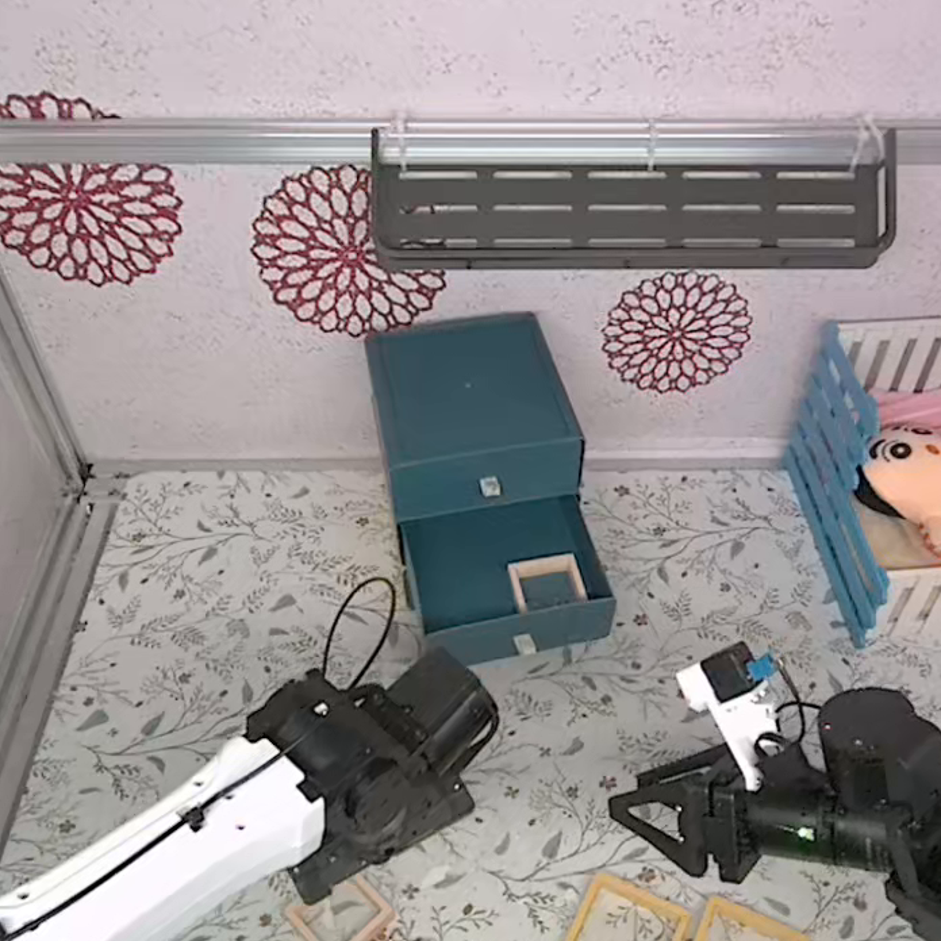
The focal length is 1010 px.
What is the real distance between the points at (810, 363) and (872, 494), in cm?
18.5
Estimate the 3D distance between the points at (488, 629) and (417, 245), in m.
0.42
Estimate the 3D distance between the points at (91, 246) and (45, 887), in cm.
79.3
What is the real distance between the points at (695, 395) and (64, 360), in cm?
74.4
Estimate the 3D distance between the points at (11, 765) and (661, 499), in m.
0.77
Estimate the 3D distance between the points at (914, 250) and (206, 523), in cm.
84.7
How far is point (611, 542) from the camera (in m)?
1.17
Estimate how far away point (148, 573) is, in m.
1.14
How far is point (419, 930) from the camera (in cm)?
87.9
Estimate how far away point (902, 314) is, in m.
1.13
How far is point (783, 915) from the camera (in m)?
0.89
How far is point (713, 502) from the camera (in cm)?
120.6
